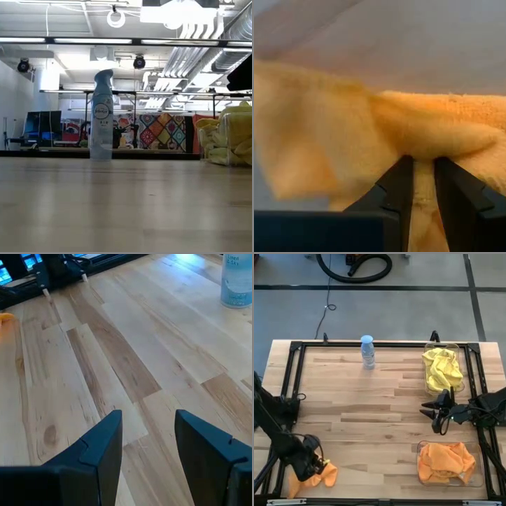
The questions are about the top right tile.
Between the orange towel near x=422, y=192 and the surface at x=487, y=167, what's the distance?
2.9 centimetres
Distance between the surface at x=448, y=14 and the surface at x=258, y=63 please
8.2 centimetres
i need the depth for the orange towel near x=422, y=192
9.7 centimetres
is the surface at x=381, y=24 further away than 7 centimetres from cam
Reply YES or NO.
YES
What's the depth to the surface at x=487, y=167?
8.8 centimetres
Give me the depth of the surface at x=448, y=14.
9.3 centimetres
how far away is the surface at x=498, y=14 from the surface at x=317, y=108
8.5 centimetres
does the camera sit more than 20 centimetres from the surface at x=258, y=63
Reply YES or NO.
NO
